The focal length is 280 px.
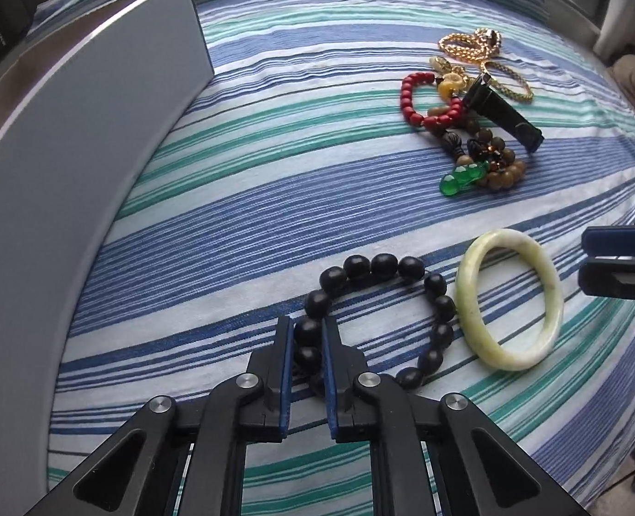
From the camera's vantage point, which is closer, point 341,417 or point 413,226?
point 341,417

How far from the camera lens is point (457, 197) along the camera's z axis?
0.162 m

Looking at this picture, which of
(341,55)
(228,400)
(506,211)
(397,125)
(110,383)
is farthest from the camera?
(341,55)

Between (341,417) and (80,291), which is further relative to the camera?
(80,291)

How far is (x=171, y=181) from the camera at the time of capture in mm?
164

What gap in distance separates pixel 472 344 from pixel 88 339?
0.721 feet

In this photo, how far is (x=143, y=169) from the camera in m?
0.167

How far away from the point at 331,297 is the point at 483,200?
0.391 feet

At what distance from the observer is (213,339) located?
13.2 centimetres

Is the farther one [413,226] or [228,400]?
[413,226]

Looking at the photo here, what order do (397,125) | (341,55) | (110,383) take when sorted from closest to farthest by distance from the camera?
(110,383), (397,125), (341,55)

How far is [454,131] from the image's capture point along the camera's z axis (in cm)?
18.3

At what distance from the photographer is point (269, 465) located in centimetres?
11.0

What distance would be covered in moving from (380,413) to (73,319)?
0.600 feet

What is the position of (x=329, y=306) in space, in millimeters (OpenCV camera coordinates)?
(6, 22, 132)

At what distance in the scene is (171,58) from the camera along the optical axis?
0.136 metres

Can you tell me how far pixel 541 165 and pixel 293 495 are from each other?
291 mm

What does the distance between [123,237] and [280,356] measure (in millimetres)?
132

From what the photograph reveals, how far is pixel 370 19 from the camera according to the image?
9.88 inches

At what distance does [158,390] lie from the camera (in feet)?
0.396

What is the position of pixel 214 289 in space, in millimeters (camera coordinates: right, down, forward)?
(-53, 16, 141)

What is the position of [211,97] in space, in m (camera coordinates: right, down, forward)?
(-0.085, -0.130, 0.193)

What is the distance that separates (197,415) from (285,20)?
14.49 inches
